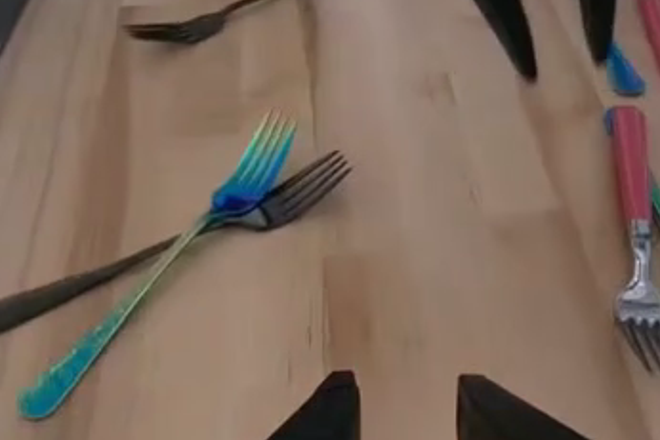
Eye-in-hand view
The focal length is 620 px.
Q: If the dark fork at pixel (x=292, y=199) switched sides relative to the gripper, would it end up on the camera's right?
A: yes
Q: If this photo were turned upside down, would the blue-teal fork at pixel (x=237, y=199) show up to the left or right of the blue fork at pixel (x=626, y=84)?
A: right
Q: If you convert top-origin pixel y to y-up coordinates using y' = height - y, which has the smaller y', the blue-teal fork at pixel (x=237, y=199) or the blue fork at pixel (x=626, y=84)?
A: the blue-teal fork
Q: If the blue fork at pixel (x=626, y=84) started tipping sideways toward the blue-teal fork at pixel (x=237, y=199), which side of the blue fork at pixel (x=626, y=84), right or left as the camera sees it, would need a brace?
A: left
